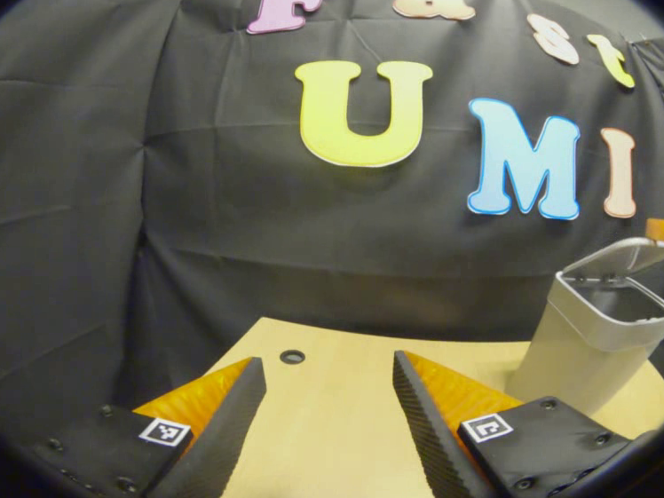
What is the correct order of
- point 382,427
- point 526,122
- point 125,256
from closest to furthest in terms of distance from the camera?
point 382,427 → point 526,122 → point 125,256

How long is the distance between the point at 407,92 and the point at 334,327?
2.508 ft

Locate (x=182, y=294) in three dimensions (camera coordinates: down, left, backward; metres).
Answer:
(0.180, 0.499, -0.851)

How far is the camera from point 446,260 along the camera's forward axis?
0.707 m

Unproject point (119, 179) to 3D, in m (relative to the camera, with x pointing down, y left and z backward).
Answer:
(-0.240, 0.677, -0.695)

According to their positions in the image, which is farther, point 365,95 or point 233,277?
point 233,277

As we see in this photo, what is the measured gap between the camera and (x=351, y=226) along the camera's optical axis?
0.722 meters

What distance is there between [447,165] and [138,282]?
107.7 cm

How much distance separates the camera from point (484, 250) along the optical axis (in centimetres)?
68.6

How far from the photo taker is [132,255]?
2.643 ft

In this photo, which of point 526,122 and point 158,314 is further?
point 158,314

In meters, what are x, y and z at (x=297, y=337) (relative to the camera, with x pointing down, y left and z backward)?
(0.279, 0.092, -0.744)

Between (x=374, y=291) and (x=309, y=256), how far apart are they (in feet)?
0.675

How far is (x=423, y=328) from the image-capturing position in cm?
76.3

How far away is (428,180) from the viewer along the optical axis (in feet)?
2.193

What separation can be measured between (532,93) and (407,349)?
2.992ft

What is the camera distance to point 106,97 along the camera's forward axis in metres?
0.529

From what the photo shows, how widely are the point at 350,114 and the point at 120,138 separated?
721mm

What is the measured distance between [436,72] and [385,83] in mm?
155

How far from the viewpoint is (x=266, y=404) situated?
0.487 m

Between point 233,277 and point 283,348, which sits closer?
point 283,348

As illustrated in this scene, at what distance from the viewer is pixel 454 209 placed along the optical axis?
673 millimetres

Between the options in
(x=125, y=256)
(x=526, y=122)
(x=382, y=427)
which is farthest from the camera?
(x=125, y=256)
